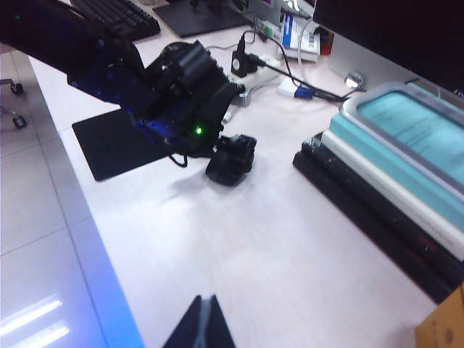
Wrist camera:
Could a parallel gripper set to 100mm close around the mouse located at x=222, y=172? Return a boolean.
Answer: true
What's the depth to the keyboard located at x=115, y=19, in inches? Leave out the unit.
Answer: 35.3
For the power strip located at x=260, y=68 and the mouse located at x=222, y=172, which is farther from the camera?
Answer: power strip
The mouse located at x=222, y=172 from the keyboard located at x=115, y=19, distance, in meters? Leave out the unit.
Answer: 0.649
